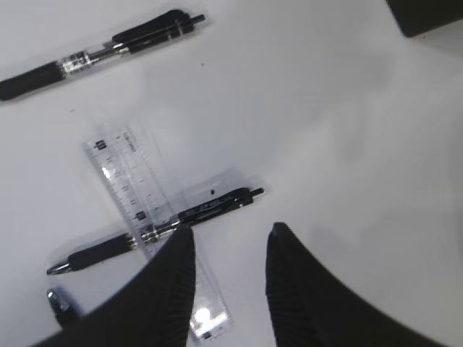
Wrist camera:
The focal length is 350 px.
**Question:** Report the distance the ruler located at (126, 177) lies ahead of the fingertips along the gripper's heading.
**Answer:** The ruler located at (126, 177) is 9.3 centimetres ahead.

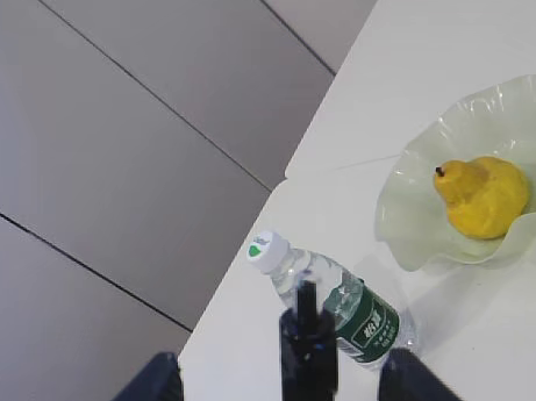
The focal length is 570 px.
**Question:** Report the distance the yellow pear located at (479, 188) lies ahead of the fingertips along the gripper's heading.
**Answer:** The yellow pear located at (479, 188) is 36.5 centimetres ahead.

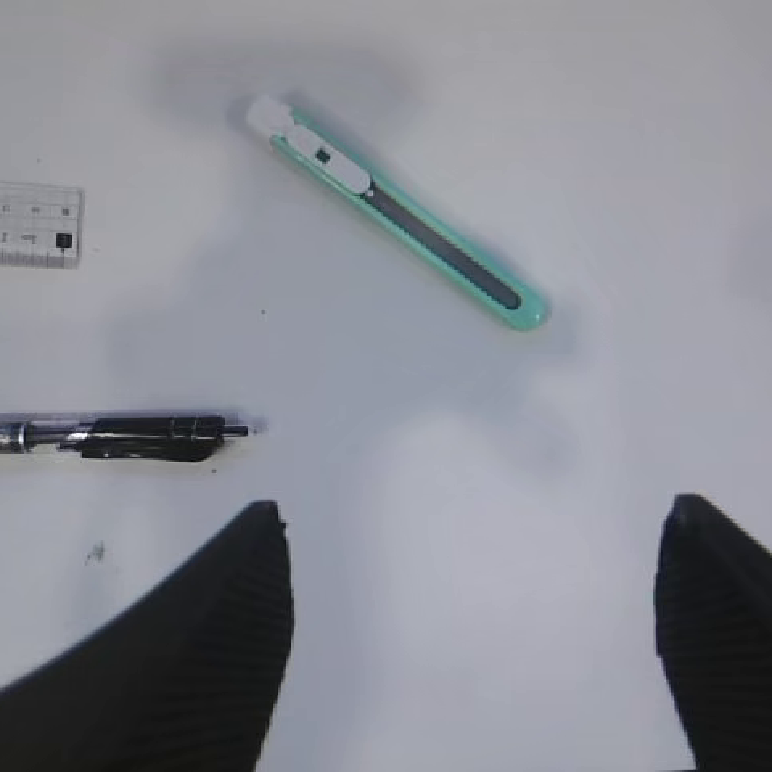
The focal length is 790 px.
**Question:** Report the distance the green knife located at (399, 213) lies ahead of the fingertips along the gripper's heading.
**Answer:** The green knife located at (399, 213) is 18.1 centimetres ahead.

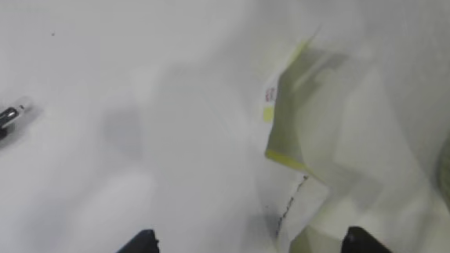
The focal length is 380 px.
**Question:** Report the distance the crumpled white-and-yellow waste paper located at (309, 181) lies ahead of the fingertips along the gripper's heading.
**Answer:** The crumpled white-and-yellow waste paper located at (309, 181) is 4.2 centimetres ahead.

